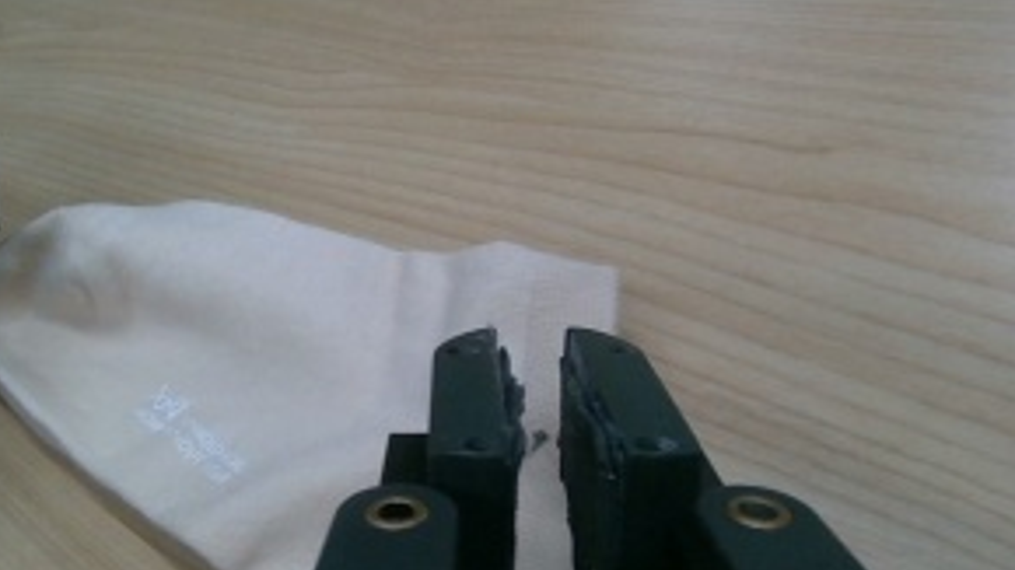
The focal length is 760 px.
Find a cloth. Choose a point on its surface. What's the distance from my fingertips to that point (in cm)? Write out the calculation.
Where the fingertips would meet: at (531, 396), depth ≈ 11.2 cm
Cloth: at (201, 337), depth ≈ 17.8 cm
Ahead = object depth - fingertip depth = 17.8 - 11.2 = 6.6 cm
Right of the fingertips ≈ -7.2 cm
Down from the fingertips ≈ -1.0 cm
Distance = √(ahead² + right² + down²) = √(6.6² + (-7.2)² + (-1.0)²) = 9.8 cm
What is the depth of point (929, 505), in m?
0.123
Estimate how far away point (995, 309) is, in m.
0.140
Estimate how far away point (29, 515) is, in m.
0.173
